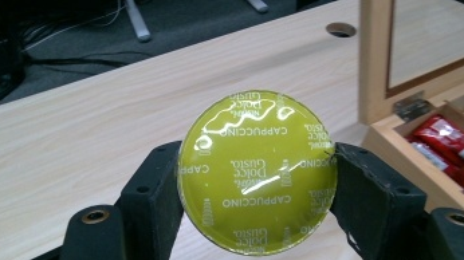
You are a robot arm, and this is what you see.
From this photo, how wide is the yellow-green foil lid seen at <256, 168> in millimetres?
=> 47 millimetres
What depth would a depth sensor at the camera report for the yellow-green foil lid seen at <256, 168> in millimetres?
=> 83 millimetres
